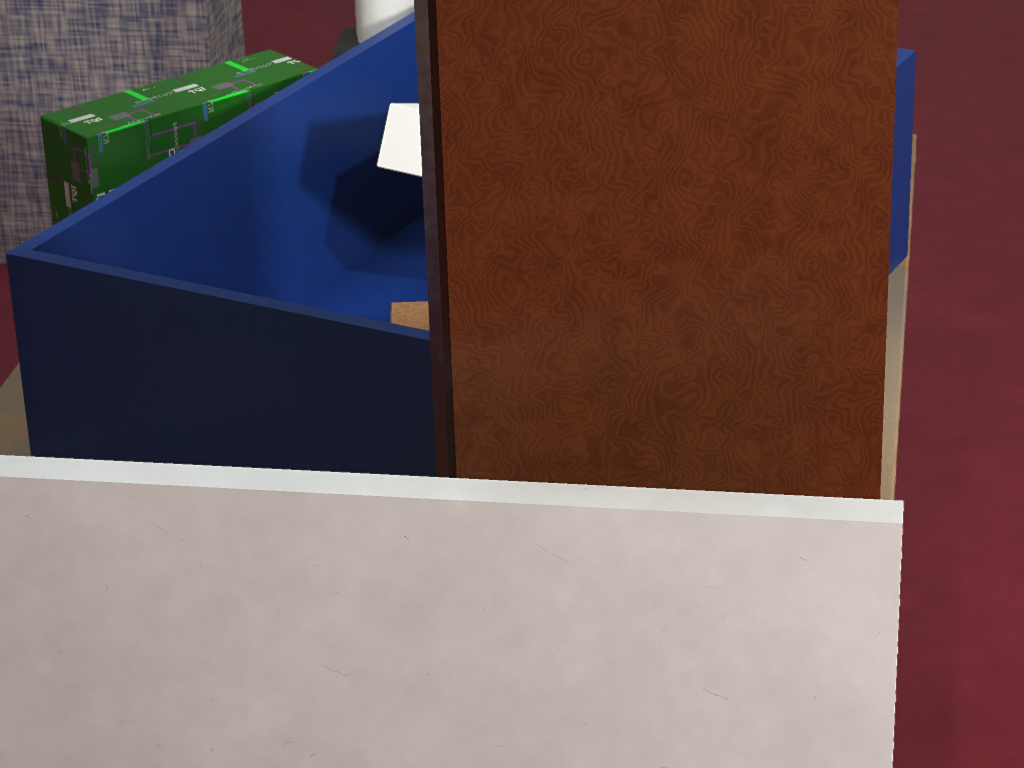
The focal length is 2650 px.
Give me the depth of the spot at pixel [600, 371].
about 1.22m

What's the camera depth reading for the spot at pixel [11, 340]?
about 3.54m

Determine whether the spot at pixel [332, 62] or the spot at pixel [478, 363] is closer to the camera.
the spot at pixel [478, 363]

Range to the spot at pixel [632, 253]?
about 1.19m

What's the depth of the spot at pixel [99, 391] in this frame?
about 1.72m

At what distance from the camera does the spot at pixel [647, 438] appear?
about 1.23m

